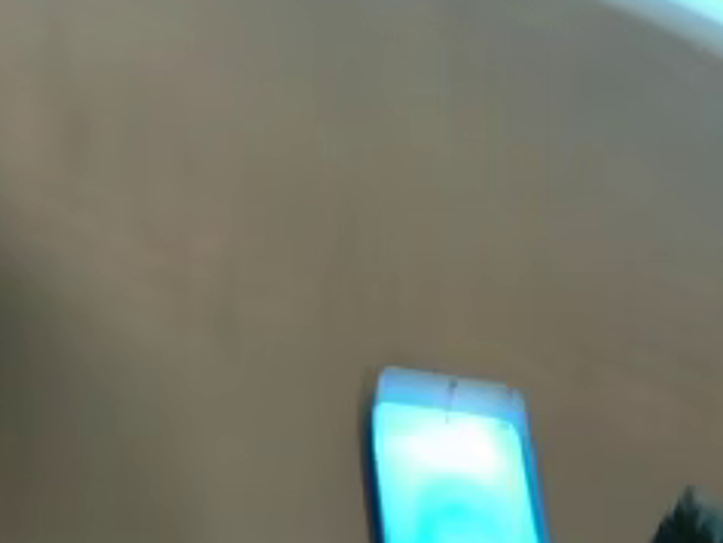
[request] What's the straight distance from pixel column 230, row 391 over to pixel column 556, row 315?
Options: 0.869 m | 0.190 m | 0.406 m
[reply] 0.190 m
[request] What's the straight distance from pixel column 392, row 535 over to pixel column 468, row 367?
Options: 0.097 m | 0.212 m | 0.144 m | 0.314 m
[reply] 0.097 m
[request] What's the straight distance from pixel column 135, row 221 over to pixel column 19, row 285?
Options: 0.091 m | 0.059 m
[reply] 0.059 m
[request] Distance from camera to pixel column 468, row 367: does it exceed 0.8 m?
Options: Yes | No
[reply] No
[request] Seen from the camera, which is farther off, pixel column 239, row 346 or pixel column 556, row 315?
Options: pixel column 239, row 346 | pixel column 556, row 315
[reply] pixel column 556, row 315
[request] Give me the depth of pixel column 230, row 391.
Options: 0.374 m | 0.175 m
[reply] 0.374 m
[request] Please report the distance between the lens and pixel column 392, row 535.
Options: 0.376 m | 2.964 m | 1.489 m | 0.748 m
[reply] 0.376 m
